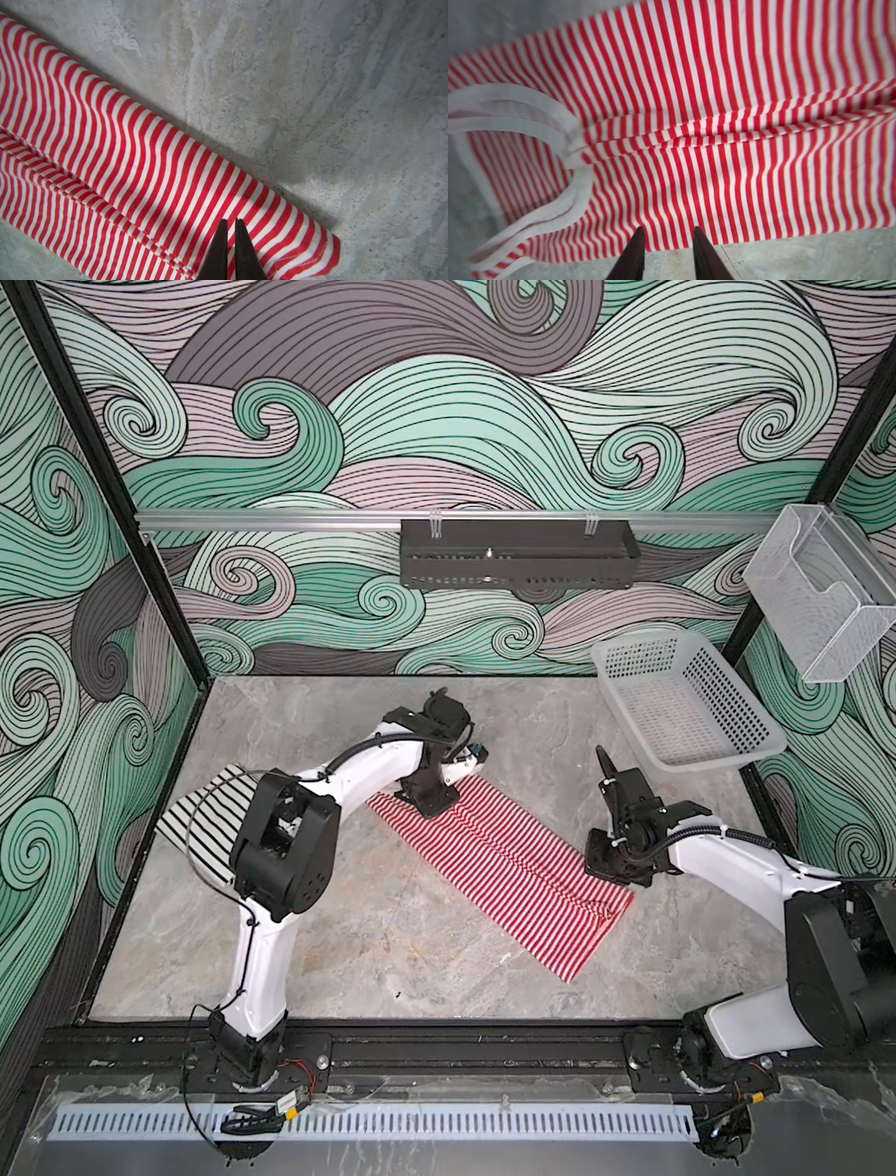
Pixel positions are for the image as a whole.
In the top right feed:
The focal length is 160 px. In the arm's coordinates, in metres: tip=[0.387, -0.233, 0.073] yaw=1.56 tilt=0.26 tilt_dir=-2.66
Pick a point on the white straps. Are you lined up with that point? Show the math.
White straps: pixel (520, 124)
Going straight down, the gripper lands at: (677, 181)
Gap right in the image: about -0.152 m
Gap up in the image: about 0.052 m
Image right, in the arm's axes = (cos(yaw), sin(yaw)) = (cos(1.56), sin(1.56)) = (0.011, 1.000)
Image up, in the arm's axes = (-sin(yaw), cos(yaw)) = (-1.000, 0.011)
Move = gap right * image right + gap up * image up = -0.152 * (0.011, 1.000) + 0.052 * (-1.000, 0.011) = (-0.054, -0.151) m
New position = tip + move = (0.387, -0.233) + (-0.054, -0.151) = (0.333, -0.384) m
Length of the move = sqrt((-0.054)^2 + (-0.151)^2) = 0.160 m
Lined up (within 0.02 m)? 0.160 >= 0.02, so no
